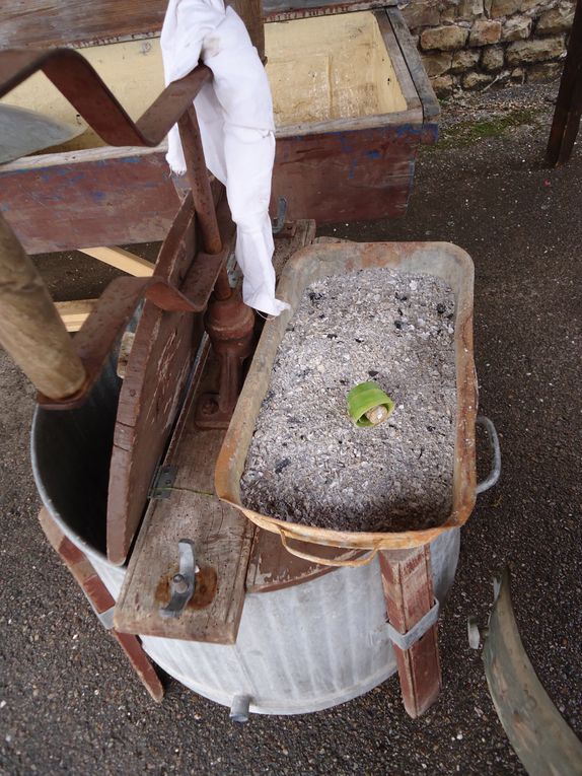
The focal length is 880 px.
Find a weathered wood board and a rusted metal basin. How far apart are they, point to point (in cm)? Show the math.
Weathered wood board: pixel (201, 525), depth ≈ 103.4 cm
Rusted metal basin: pixel (267, 352), depth ≈ 113.3 cm
Offset in the image plane ≈ 22.1 cm
Depth offset = 113.3 − 103.4 = 9.9 cm
Total distance = √(offset in the image plane² + depth offset²) = √(22.1² + 9.9²) = 24.2 cm
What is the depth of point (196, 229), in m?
1.022
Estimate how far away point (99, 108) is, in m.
0.814
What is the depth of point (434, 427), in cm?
106.3
